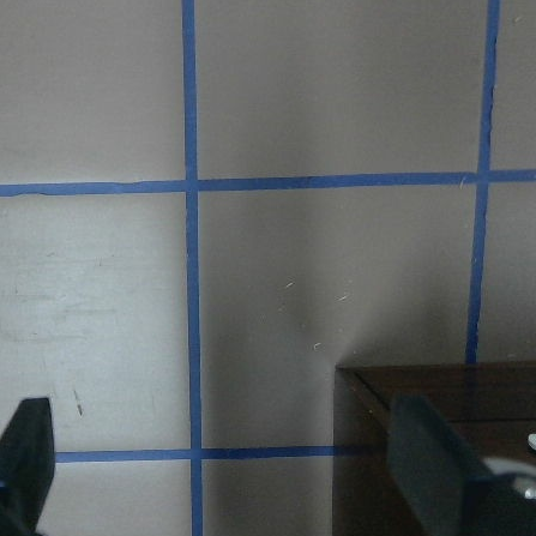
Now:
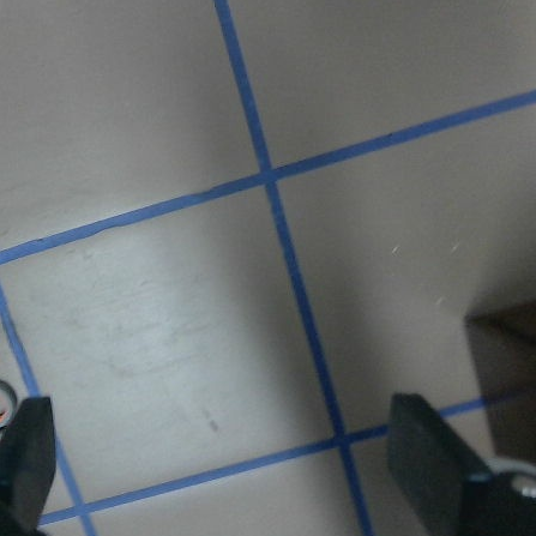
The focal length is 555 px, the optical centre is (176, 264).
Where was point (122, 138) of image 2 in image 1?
[65, 114]
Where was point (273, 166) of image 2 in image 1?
[199, 177]
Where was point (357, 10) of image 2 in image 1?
[309, 59]
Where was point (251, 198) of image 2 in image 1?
[171, 201]
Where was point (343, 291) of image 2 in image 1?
[233, 312]
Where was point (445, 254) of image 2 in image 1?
[333, 302]
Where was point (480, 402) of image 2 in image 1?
[330, 449]
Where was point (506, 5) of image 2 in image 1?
[440, 93]
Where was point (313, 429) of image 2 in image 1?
[172, 437]
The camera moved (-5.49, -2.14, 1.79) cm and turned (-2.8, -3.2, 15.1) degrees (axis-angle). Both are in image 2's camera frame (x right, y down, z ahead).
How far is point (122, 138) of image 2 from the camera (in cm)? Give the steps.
Match in image 1: (65, 114)
Lens distortion: small
Without the rotation = (65, 114) rotated by (2.8, 3.2, -15.1) degrees = (57, 117)
Disparity in x = 57 - 122 = -65 px
Pixels from centre = 57 - 176 = -119 px
Depth = (focal length * move right - pixels from centre * move ahead) / disparity = (555 * (-5.49) - (-119) * 1.79) / (-65) = (-3046.95 - (-213.01)) / (-65) = -2833.94 / (-65) = 43.6 cm
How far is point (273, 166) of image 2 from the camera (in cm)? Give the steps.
Match in image 1: (199, 177)
Lens distortion: small
Without the rotation = (199, 177) rotated by (2.8, 3.2, -15.1) degrees = (203, 142)
Disparity in x = 203 - 273 = -70 px
Pixels from centre = 203 - 176 = 27 px
Depth = (focal length * move right - pixels from centre * move ahead) / disparity = (555 * (-5.49) - 27 * 1.79) / (-70) = (-3046.95 - 48.33) / (-70) = -3095.28 / (-70) = 44.2 cm
